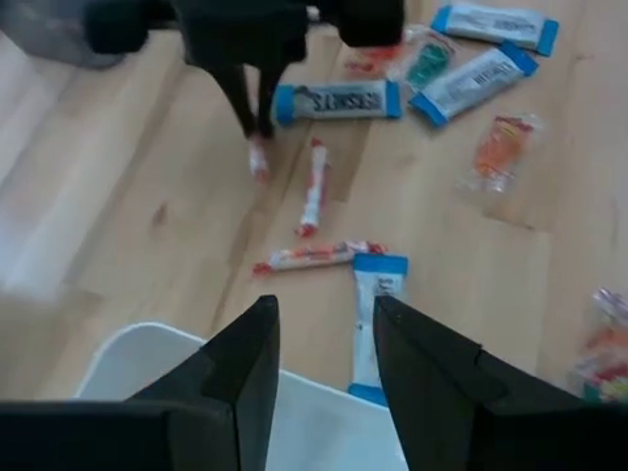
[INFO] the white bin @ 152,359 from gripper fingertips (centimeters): 12.9
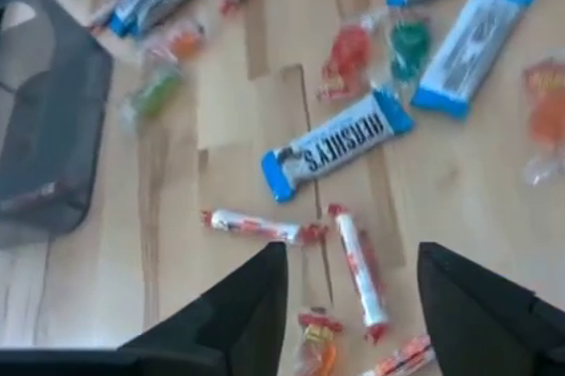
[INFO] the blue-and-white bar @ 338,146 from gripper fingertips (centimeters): 15.4
